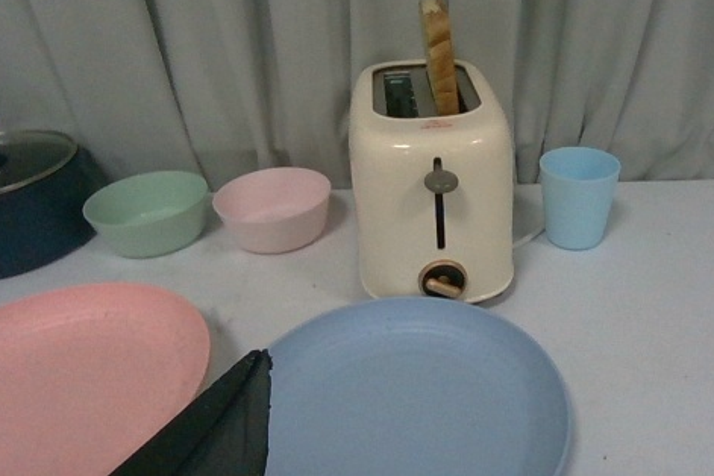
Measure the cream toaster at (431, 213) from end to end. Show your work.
True size ~ 18.1 cm
Edge pixels: (431, 90), (431, 294)
Apparent size = 294 - 90 = 204 px
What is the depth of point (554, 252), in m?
0.603
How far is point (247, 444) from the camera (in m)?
0.088
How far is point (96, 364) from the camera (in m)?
0.461
